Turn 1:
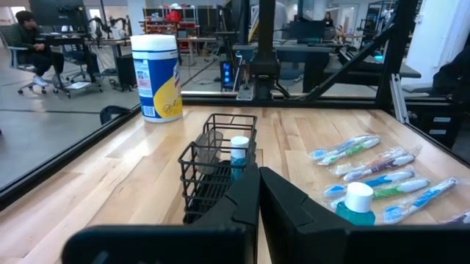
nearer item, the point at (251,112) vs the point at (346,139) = point at (346,139)
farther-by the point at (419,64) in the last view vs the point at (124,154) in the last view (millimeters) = 2657
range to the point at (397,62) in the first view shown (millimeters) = 673
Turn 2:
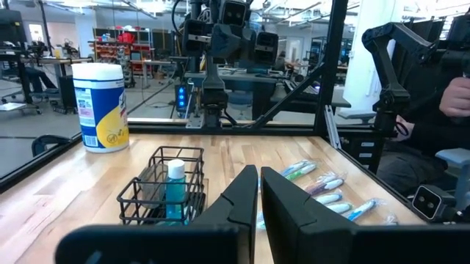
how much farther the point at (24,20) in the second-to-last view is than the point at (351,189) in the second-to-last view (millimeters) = 3010
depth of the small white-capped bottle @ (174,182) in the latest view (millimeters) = 290
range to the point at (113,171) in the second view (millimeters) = 515
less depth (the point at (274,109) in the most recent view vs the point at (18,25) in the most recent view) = point at (274,109) in the most recent view
